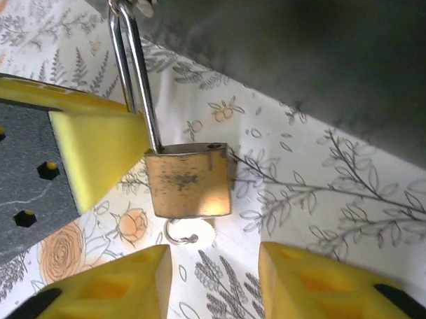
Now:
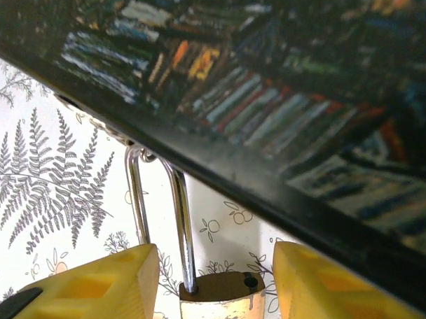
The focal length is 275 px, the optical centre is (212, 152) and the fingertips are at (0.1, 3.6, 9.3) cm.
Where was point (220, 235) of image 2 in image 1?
[201, 133]
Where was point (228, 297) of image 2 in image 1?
[187, 152]
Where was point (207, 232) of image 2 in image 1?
[189, 132]
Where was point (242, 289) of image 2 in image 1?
[202, 149]
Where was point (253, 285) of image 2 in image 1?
[215, 147]
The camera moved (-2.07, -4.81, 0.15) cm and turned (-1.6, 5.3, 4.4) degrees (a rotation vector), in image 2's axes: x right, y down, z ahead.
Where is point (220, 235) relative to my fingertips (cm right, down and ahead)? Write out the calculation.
Match in image 1: (201, 133)
Lens distortion: small
Without the rotation = (201, 133) rotated by (1.6, -5.3, -4.4) degrees = (174, 127)
Shift in y = 127 - 235 = -108 px
Pixels from centre = 127 - 152 = -25 px
Depth = (focal length * move down - pixels from centre * move ahead) / shift = (275 * (-4.81) - (-25) * 0.15) / (-108) = (-1322.75 - (-3.75)) / (-108) = -1319 / (-108) = 12.2 cm
Right of the camera = (x - centre x) * depth / focal length = (220 - 212) * 12.2 / 275 = 0.4 cm
Down from the camera = (y - centre y) * depth / focal length = (235 - 152) * 12.2 / 275 = 3.7 cm
From the fingertips = (right, down, depth) - fingertips = (0.4, 3.7, 12.2) - (0.1, 3.6, 9.3) = (0.3, 0.1, 2.9) cm
Between the fingers? no
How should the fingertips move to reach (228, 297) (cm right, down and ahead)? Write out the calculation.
Match in image 1: (187, 152)
Lens distortion: small
Without the rotation = (187, 152) rotated by (1.6, -5.3, -4.4) degrees = (161, 147)
Shift in y = 147 - 297 = -150 px
Pixels from centre = 147 - 152 = -5 px
Depth = (focal length * move down - pixels from centre * move ahead) / shift = (275 * (-4.81) - (-5) * 0.15) / (-150) = (-1322.75 - (-0.75)) / (-150) = -1322 / (-150) = 8.8 cm
Right of the camera = (x - centre x) * depth / focal length = (228 - 212) * 8.8 / 275 = 0.5 cm
Down from the camera = (y - centre y) * depth / focal length = (297 - 152) * 8.8 / 275 = 4.6 cm
From the fingertips = (right, down, depth) - fingertips = (0.5, 4.6, 8.8) - (0.1, 3.6, 9.3) = (0.4, 1.0, -0.5) cm
Between the fingers? yes
